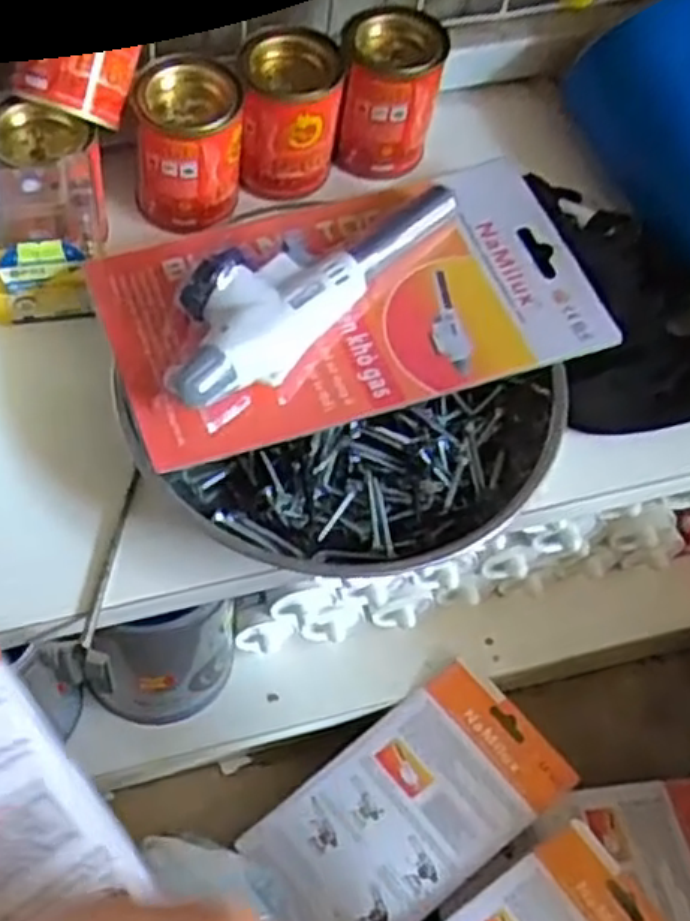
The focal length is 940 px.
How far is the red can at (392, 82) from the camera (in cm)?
50.7
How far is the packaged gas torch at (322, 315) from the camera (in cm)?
43.3
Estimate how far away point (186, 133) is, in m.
0.46
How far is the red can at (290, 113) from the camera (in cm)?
50.0
